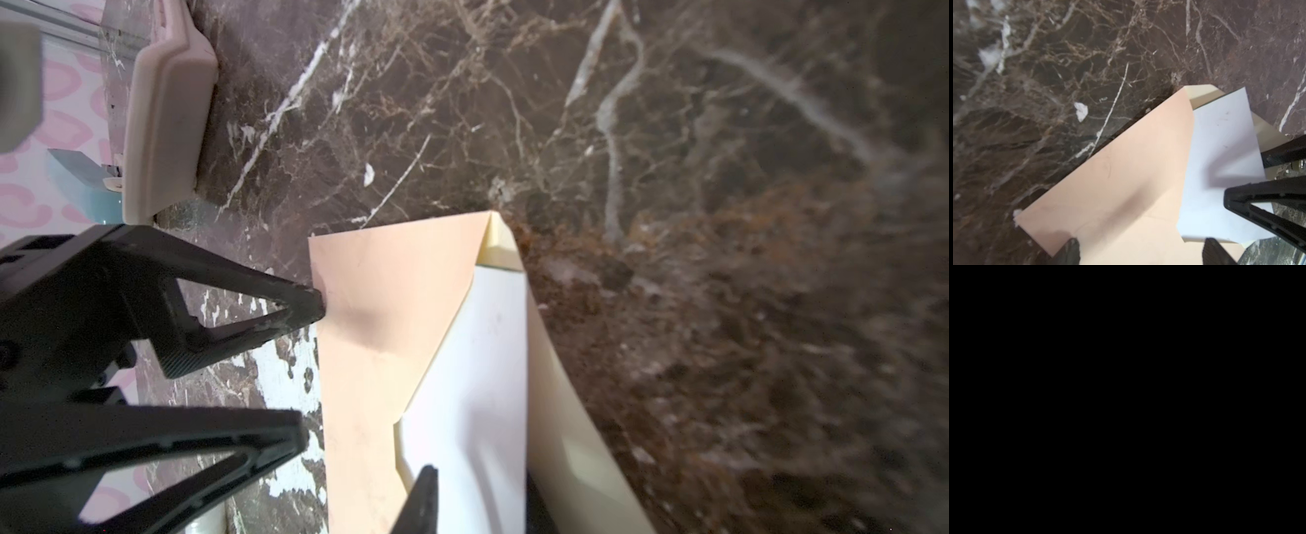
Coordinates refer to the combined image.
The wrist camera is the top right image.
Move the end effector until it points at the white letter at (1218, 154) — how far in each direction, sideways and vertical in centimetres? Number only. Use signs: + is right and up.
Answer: [5.9, 1.9]
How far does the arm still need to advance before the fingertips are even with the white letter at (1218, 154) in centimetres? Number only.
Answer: 5.6
